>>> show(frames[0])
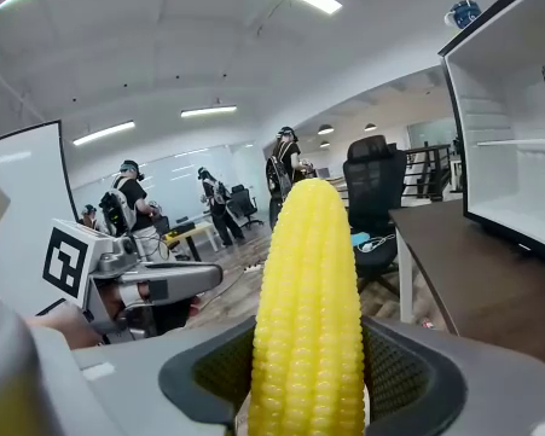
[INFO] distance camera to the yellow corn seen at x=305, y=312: 0.08 m
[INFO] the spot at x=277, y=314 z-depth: 0.08 m
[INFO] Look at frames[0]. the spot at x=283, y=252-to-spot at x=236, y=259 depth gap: 2.89 m
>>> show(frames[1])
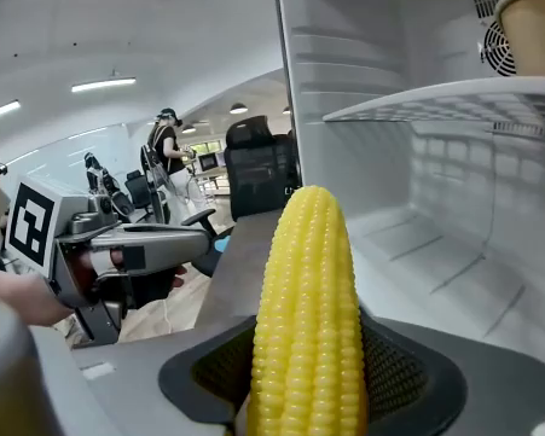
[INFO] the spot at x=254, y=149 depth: 1.09 m
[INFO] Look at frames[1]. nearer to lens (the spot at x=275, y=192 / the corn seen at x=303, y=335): the corn seen at x=303, y=335
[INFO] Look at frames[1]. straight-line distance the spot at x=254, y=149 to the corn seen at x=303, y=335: 1.13 m
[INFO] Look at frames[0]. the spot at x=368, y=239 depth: 1.09 m
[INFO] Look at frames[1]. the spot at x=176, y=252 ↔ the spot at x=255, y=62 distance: 3.53 m
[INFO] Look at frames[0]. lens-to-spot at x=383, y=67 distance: 2.05 m
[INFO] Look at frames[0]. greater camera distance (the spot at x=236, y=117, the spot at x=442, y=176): the spot at x=236, y=117
